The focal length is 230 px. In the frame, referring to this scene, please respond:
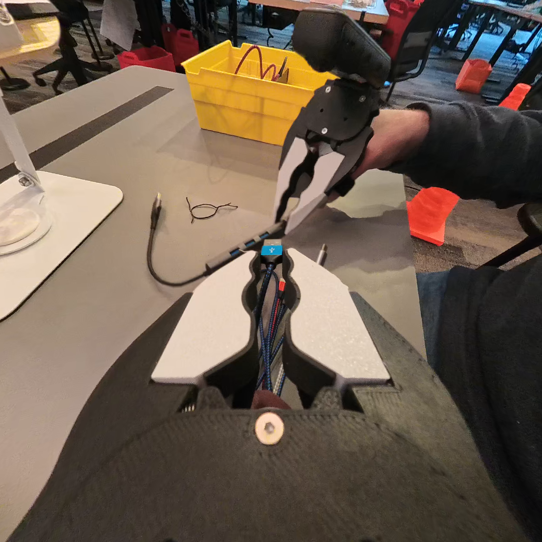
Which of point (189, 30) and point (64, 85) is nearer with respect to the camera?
point (64, 85)

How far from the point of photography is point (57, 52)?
2.647 metres

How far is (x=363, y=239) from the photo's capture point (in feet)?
1.053

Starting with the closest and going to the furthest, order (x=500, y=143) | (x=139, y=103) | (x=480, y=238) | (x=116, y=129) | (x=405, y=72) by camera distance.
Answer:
(x=500, y=143)
(x=116, y=129)
(x=139, y=103)
(x=480, y=238)
(x=405, y=72)

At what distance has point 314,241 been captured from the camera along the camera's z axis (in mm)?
311

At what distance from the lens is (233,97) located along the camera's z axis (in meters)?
0.401

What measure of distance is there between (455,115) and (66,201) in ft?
1.636

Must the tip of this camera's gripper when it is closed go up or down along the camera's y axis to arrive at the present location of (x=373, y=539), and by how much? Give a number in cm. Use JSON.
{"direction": "down", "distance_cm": 5.3}

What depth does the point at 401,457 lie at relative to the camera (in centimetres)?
4.5

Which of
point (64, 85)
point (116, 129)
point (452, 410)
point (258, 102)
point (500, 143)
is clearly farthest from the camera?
point (64, 85)

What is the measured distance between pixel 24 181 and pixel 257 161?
1.082 feet

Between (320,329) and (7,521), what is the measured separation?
243mm

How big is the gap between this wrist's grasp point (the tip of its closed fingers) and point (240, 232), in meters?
0.178

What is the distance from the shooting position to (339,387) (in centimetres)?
6.2

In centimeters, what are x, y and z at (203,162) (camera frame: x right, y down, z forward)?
(-11.8, -19.1, 40.1)

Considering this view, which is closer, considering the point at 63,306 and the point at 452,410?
the point at 452,410

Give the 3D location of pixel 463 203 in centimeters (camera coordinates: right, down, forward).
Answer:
(139.0, -48.3, 163.8)

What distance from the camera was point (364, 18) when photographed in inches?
46.43

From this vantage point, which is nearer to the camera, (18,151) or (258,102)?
(18,151)

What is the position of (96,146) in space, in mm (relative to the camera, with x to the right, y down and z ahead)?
(-310, -221, 403)

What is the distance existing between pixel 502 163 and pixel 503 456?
31.2cm

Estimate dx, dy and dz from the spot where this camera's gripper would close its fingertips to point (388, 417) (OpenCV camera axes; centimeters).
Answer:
(2.8, 4.5, -8.8)

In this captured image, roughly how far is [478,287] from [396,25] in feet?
7.812

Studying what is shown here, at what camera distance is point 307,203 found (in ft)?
0.830

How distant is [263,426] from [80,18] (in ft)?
10.342

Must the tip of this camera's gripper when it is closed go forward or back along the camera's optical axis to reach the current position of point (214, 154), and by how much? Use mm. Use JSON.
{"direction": "forward", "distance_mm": 276}

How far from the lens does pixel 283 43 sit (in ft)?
12.096
